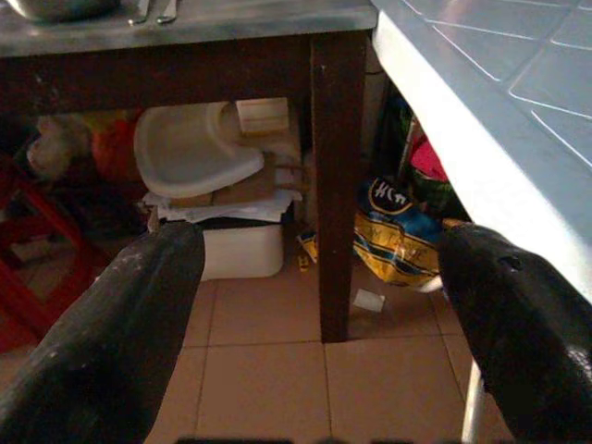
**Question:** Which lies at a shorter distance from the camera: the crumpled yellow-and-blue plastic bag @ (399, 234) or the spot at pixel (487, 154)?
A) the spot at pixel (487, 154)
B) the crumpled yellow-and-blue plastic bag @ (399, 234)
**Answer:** A

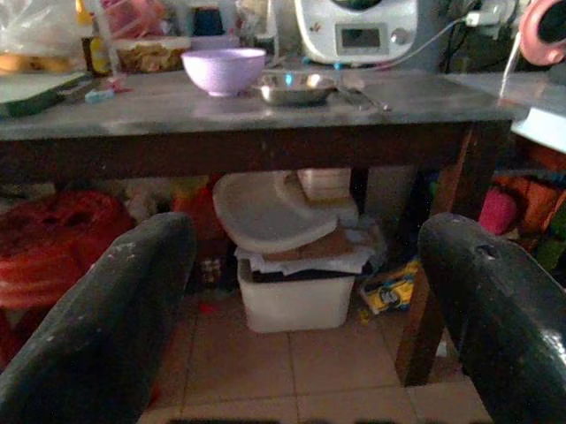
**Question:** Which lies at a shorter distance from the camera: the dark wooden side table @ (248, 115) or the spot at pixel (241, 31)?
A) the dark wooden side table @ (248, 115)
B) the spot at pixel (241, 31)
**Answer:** A

